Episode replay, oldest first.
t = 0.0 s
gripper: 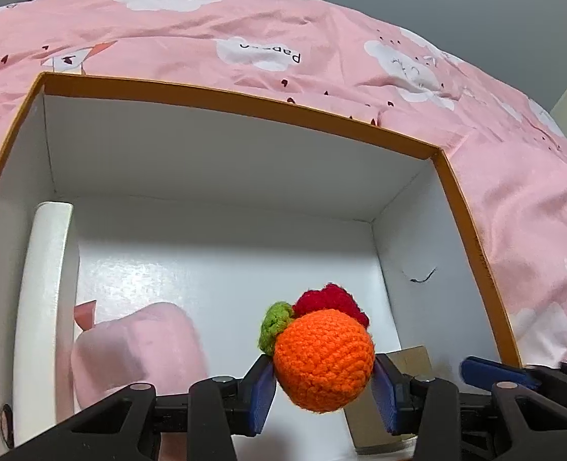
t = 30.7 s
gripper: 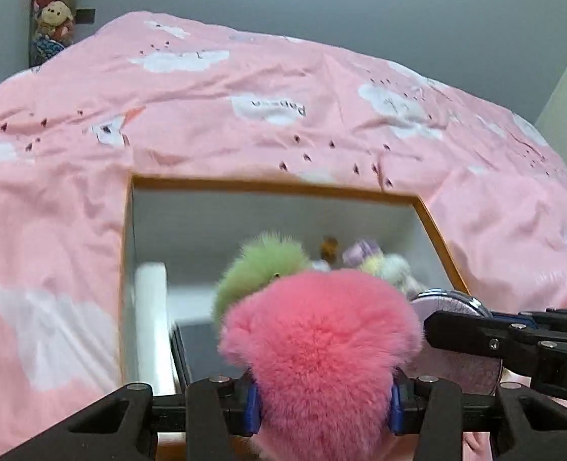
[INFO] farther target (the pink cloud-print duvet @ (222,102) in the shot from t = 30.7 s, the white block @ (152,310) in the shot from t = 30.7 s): pink cloud-print duvet
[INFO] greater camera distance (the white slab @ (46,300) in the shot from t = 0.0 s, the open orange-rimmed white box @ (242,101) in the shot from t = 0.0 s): open orange-rimmed white box
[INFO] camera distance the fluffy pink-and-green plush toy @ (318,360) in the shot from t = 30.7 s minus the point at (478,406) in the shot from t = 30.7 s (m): 0.03
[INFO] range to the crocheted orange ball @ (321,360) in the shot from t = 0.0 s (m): 0.12
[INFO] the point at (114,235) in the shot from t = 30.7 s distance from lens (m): 0.38
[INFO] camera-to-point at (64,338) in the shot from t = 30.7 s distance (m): 0.28
